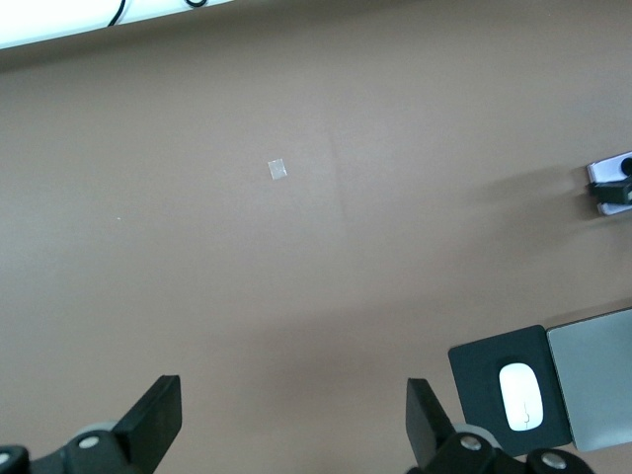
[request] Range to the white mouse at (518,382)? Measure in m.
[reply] 0.618 meters
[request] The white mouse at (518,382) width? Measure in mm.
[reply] 60 millimeters
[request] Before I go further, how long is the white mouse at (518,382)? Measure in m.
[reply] 0.112 meters
